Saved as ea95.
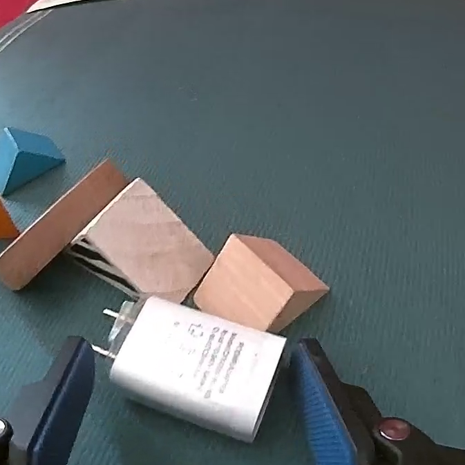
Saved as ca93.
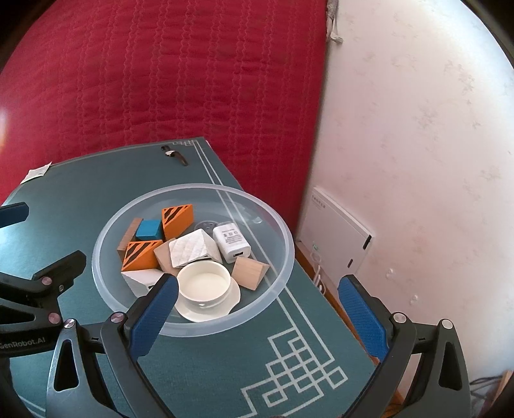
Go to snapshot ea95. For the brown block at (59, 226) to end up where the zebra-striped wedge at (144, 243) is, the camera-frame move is 0.03 meters to the right, 0.01 meters down and 0.01 meters back.
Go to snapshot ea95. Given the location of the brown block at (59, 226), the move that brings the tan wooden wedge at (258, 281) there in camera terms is 0.07 meters to the left, 0.02 meters up and 0.02 meters forward.
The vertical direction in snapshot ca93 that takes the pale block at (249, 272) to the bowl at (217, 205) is up.
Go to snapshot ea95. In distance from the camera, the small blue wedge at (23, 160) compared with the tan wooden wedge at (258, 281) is farther.
